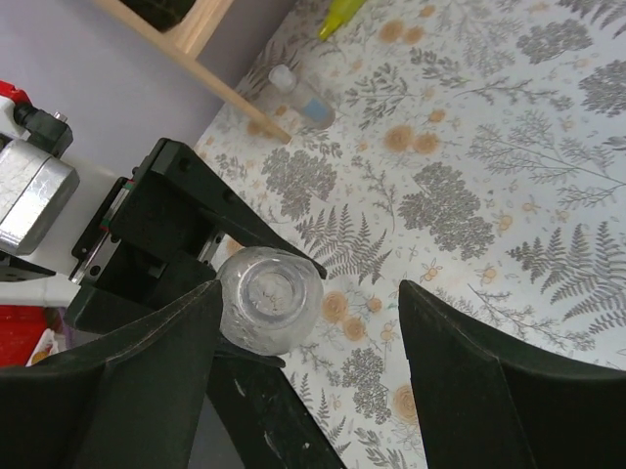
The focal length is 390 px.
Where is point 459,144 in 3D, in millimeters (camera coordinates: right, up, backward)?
(175, 114, -460)

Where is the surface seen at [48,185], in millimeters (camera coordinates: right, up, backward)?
(-107, 22, -153)

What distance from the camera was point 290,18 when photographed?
70.3 centimetres

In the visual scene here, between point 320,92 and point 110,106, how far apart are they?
0.368 meters

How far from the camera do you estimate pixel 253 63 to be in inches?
28.71

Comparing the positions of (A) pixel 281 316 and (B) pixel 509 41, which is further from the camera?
(B) pixel 509 41

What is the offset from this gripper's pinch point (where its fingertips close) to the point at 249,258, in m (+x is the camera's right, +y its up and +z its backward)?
(-0.029, 0.010, -0.035)

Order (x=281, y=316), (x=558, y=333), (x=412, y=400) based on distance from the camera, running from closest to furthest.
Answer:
(x=281, y=316)
(x=558, y=333)
(x=412, y=400)

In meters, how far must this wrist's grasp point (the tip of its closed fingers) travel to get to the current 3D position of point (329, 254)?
0.373

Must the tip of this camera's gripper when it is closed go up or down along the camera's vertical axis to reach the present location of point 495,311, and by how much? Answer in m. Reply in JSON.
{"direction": "down", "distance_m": 0.055}

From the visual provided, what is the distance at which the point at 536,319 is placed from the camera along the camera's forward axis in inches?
14.55

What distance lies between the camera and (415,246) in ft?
1.498

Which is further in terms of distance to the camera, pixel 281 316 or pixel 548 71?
pixel 548 71

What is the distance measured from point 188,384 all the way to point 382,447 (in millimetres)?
379

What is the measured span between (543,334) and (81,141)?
746mm

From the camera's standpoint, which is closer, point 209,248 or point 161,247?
point 161,247

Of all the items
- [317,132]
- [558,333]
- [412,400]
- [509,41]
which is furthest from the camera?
[317,132]

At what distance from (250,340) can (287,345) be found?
0.72 inches

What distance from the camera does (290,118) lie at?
0.633m

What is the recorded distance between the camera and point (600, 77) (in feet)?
1.294

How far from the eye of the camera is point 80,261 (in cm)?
20.2

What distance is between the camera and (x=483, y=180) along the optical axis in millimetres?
433

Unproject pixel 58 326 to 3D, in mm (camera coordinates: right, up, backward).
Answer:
(-575, -199, -857)

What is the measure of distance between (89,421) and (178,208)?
0.563 ft

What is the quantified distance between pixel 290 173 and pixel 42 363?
545 millimetres

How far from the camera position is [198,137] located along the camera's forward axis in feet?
2.584

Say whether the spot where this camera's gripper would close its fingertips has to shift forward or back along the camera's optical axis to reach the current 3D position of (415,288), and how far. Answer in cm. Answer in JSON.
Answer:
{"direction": "back", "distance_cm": 2.1}
